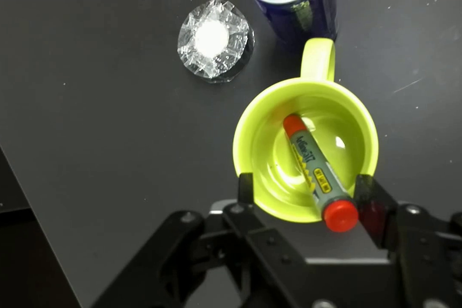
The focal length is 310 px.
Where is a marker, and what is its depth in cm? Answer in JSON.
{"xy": [332, 198], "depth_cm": 16.4}
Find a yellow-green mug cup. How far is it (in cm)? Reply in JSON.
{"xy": [307, 95], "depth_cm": 20.6}
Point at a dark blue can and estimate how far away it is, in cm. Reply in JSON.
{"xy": [301, 18], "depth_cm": 20.3}
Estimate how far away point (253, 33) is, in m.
0.300
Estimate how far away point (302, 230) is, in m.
0.287
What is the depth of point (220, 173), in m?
0.310
